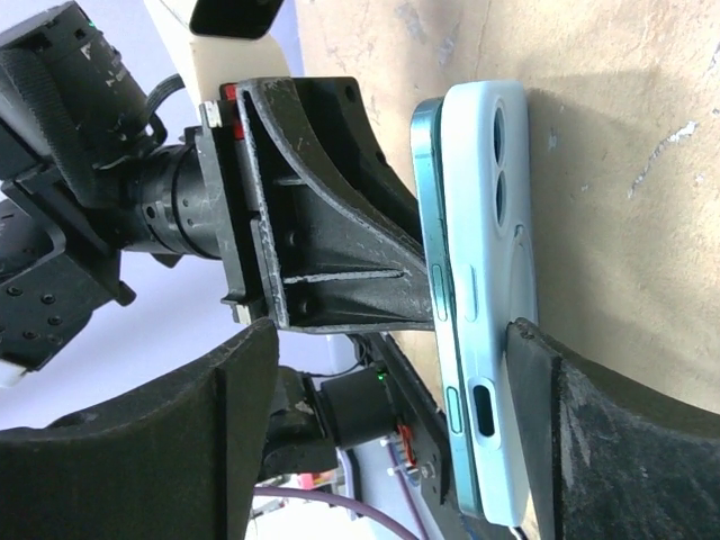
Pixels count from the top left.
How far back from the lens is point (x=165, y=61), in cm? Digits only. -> 51.7
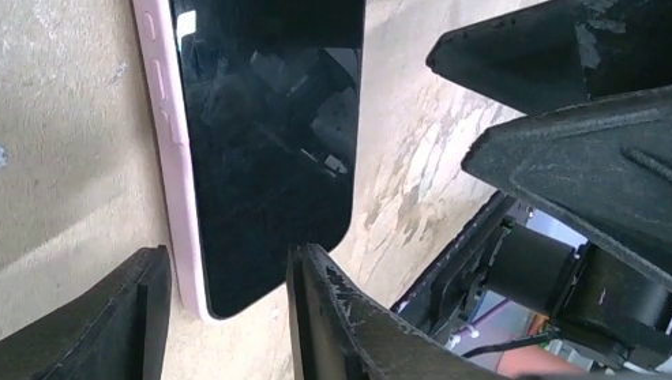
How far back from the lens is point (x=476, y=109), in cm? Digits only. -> 39.3
